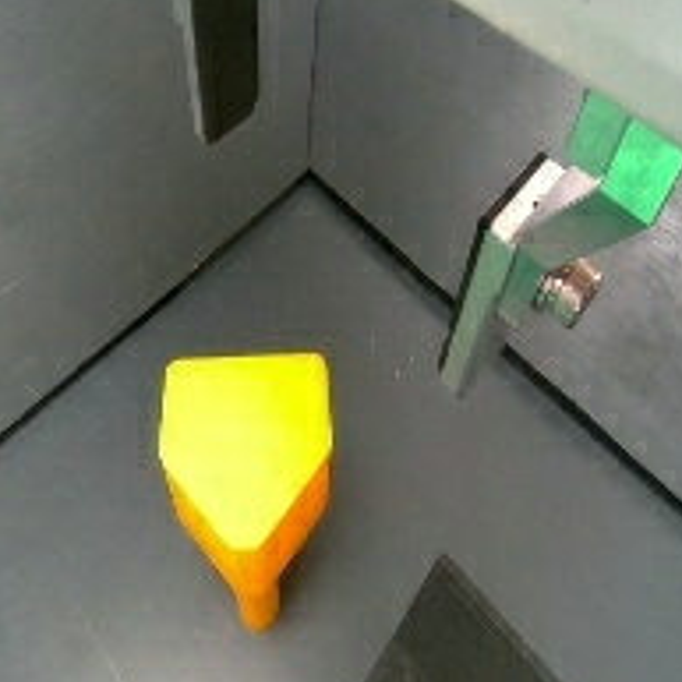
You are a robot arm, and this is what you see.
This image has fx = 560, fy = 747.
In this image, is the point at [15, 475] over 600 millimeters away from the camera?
no

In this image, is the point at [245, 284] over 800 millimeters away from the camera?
no

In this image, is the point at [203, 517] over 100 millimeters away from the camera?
yes

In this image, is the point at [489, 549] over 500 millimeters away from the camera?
no

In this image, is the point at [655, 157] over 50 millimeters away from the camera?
yes

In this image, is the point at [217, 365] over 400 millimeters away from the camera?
no

